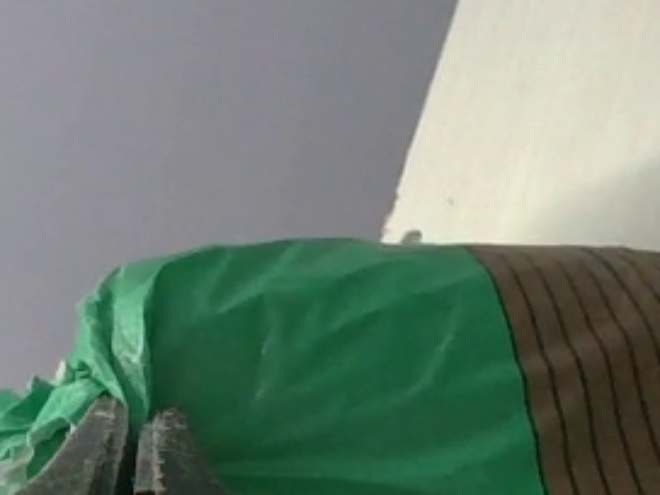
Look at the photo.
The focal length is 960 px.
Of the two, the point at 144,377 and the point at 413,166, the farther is the point at 413,166.
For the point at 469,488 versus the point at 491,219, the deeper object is the point at 491,219.
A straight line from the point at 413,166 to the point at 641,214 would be 4.6 inches long.
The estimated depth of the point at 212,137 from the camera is 24.5 inches.
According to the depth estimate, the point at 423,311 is 6.5 inches from the camera.
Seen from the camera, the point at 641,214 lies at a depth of 9.5 inches.
